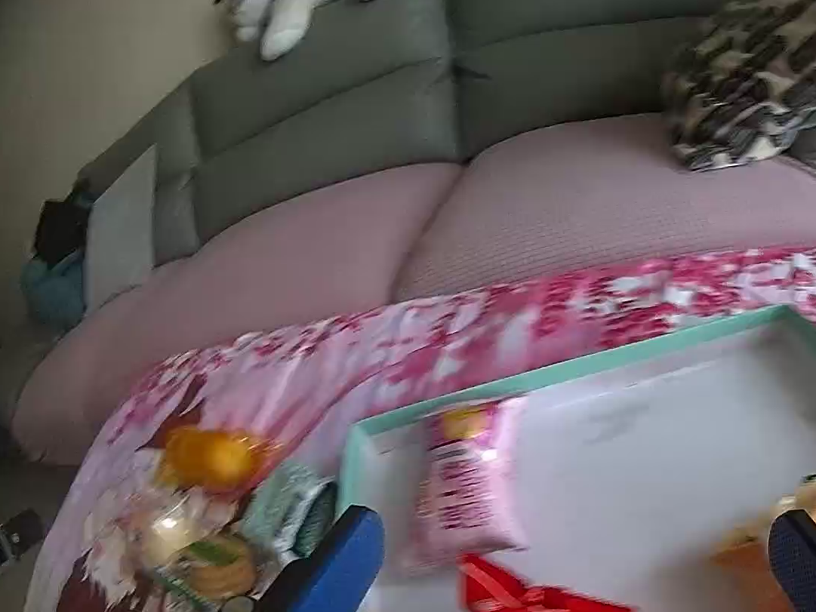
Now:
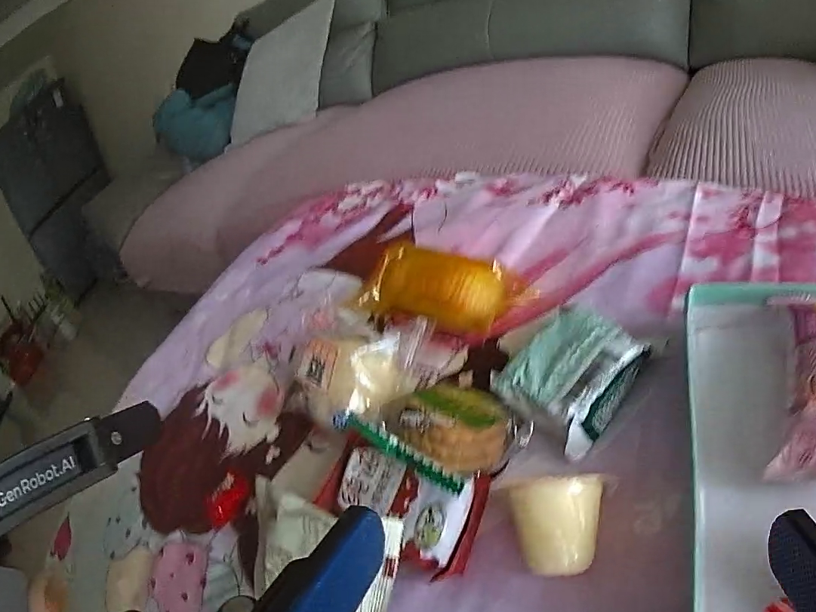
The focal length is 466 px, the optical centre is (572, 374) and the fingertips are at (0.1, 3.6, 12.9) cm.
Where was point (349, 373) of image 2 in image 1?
[154, 537]
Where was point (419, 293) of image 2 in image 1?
[195, 466]
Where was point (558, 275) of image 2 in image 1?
[295, 423]
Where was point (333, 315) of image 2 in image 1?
[144, 493]
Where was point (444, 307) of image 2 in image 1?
[210, 474]
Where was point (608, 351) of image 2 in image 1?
[298, 492]
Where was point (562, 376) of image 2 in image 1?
[272, 518]
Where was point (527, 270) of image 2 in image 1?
[274, 424]
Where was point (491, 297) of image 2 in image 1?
[236, 460]
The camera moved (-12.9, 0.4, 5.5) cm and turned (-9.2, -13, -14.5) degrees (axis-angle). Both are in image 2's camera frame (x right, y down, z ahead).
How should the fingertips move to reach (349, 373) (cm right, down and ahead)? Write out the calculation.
Match in image 1: (154, 537)
Lens distortion: too large to triangulate
Estimated depth ~ 21.9 cm
Right of the camera ~ -11.4 cm
Down from the camera ~ -0.1 cm
Offset = (right, down, depth) - fingertips = (-11.4, -0.1, 21.9) - (0.1, 3.6, 12.9) = (-11.5, -3.7, 9.0) cm
Is that point where the fingertips would close? no
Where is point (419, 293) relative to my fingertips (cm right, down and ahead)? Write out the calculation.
Match in image 1: (195, 466)
Lens distortion: too large to triangulate
Estimated depth ~ 25.5 cm
Right of the camera ~ -8.8 cm
Down from the camera ~ -4.6 cm
Offset = (right, down, depth) - fingertips = (-8.8, -4.6, 25.5) - (0.1, 3.6, 12.9) = (-8.9, -8.2, 12.6) cm
Is that point where the fingertips would close? no
